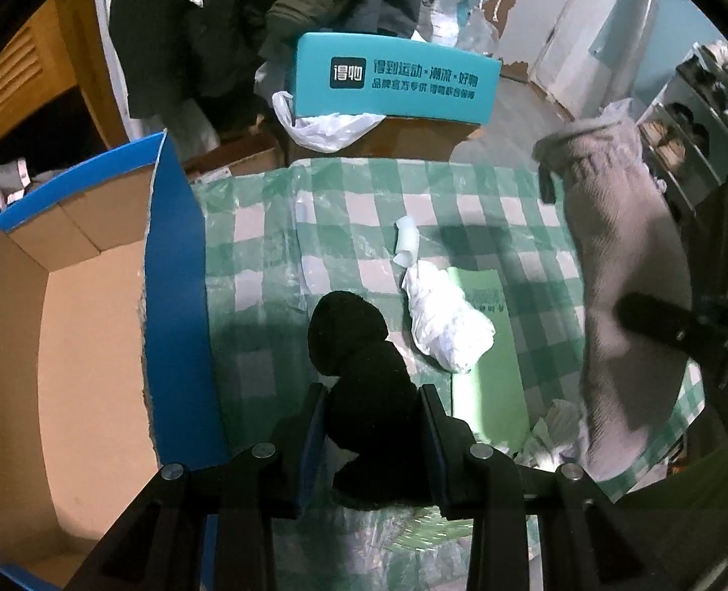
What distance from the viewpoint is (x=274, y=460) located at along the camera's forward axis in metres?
0.07

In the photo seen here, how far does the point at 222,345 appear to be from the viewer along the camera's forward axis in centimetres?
22.2

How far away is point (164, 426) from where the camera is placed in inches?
4.03

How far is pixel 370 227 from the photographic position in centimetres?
27.3

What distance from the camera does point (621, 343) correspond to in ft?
0.38

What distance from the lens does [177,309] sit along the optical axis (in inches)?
6.24

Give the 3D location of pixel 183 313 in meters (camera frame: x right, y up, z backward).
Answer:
(-0.112, -0.010, -0.169)

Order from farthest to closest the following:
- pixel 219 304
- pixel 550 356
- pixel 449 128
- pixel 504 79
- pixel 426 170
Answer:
1. pixel 504 79
2. pixel 449 128
3. pixel 426 170
4. pixel 550 356
5. pixel 219 304

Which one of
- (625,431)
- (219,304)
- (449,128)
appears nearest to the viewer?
(625,431)

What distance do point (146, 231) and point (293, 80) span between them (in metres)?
0.38

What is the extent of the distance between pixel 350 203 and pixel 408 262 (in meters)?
0.07

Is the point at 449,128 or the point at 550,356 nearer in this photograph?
the point at 550,356

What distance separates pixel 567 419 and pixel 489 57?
547mm

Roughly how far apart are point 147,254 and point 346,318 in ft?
0.34

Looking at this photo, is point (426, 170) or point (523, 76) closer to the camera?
point (426, 170)

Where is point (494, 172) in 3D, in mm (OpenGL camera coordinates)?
(150, 144, -319)

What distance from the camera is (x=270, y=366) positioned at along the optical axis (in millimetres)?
213

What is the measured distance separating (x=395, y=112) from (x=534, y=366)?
417 millimetres

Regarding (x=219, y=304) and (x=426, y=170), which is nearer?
(x=219, y=304)

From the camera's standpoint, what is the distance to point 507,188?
1.055ft

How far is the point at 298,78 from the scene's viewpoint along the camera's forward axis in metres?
0.36

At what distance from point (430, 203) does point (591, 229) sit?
19.5 cm

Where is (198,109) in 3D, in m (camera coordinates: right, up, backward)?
(-0.398, 0.454, -0.573)
